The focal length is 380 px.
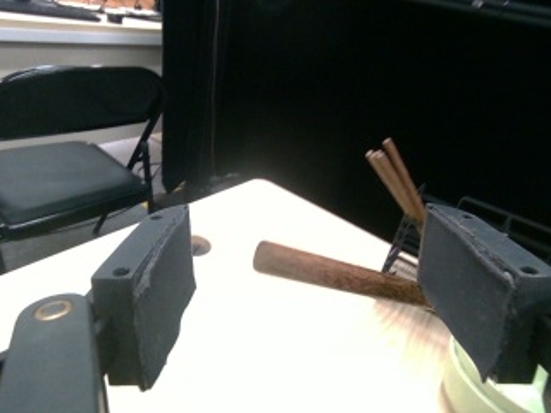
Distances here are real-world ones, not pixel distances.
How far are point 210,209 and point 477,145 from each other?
79.7 cm

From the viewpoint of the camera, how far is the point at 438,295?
0.094 m

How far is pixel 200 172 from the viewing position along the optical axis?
168.2cm

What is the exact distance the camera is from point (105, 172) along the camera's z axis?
3.546 ft

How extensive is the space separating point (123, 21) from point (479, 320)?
69.25 inches

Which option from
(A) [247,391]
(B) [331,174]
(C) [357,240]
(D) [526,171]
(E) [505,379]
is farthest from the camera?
(B) [331,174]

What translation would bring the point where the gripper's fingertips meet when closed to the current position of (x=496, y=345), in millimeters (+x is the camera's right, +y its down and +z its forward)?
(34, 19, -42)

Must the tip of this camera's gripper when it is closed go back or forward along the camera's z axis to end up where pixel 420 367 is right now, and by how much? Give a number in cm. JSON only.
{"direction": "forward", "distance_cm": 29.5}

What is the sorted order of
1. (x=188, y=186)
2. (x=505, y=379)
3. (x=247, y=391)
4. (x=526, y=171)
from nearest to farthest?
(x=505, y=379) < (x=247, y=391) < (x=526, y=171) < (x=188, y=186)

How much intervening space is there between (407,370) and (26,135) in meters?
0.855

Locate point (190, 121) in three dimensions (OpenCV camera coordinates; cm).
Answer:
(-35.8, -35.8, 156.1)

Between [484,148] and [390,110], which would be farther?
[390,110]

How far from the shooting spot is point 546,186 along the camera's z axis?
0.944 m

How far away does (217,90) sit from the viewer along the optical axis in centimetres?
152.5

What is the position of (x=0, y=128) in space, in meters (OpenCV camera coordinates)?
(-0.554, -0.158, 0.740)

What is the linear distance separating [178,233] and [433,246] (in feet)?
0.210

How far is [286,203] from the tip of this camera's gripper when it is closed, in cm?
54.8

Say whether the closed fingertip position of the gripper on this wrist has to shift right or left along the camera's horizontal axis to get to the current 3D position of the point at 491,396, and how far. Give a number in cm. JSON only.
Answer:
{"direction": "right", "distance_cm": 16.9}

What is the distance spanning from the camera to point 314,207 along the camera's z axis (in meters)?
0.674

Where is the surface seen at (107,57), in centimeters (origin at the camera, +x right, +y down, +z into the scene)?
(-67.5, -59.9, 148.3)

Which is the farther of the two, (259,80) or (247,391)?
(259,80)

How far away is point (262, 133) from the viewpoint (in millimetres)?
1527

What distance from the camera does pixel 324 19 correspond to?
1208 mm

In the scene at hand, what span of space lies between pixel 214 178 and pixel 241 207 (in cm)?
113.5

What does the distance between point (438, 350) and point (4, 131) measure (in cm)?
87.2

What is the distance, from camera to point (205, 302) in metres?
0.426

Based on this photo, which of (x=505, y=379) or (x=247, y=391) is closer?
(x=505, y=379)
